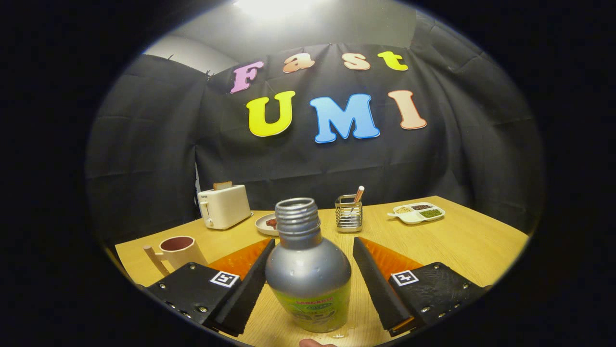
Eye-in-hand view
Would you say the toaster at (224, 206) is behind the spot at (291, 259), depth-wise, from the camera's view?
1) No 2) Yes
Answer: 2) Yes
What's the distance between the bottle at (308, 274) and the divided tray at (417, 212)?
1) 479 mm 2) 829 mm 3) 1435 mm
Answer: 1) 479 mm
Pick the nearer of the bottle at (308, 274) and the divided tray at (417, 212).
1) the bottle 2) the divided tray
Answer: 1) the bottle
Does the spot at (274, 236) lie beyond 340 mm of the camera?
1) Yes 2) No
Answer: 1) Yes
